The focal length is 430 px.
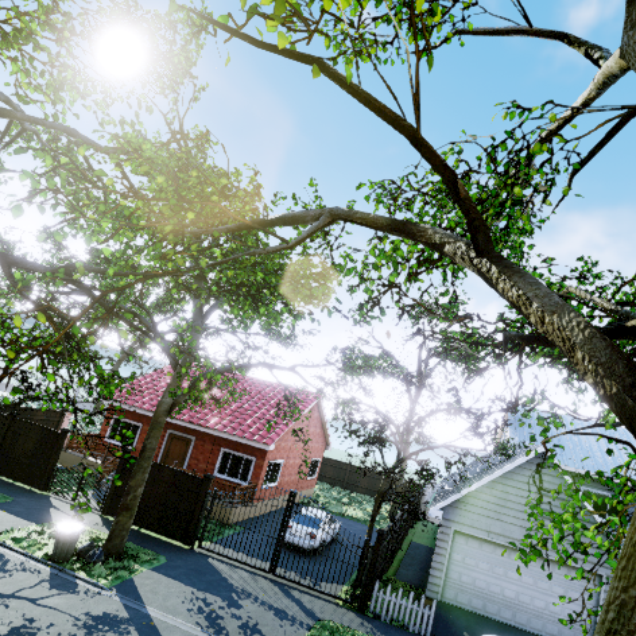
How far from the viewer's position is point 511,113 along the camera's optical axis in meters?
5.42

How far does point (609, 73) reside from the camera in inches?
199

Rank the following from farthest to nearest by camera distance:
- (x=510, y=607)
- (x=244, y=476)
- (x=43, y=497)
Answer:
1. (x=244, y=476)
2. (x=43, y=497)
3. (x=510, y=607)

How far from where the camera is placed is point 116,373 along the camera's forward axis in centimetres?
932

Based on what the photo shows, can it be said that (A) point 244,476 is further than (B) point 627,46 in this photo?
Yes

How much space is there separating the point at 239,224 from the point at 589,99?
18.1 feet

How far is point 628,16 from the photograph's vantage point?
3470 millimetres

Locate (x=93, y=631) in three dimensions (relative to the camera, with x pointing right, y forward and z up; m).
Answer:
(-5.03, 9.87, -7.12)

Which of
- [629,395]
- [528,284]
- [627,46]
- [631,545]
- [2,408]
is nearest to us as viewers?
[631,545]

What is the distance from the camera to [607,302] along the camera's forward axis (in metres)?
3.98

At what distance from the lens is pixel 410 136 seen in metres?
3.46

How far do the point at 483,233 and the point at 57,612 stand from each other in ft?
41.4

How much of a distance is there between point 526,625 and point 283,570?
864cm

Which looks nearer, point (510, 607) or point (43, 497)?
point (510, 607)

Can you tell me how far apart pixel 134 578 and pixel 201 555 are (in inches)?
119

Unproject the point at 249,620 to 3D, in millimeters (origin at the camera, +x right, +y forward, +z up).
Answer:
(-1835, 11615, -8369)

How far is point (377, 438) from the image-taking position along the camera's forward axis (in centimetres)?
1638

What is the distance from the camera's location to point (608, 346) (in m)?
2.45

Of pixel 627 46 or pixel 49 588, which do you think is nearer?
pixel 627 46

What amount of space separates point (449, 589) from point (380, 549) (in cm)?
313

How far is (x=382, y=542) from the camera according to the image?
13893mm

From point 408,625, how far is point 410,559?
7.86m

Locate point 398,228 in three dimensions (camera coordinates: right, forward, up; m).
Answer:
(0.91, 4.78, 0.98)
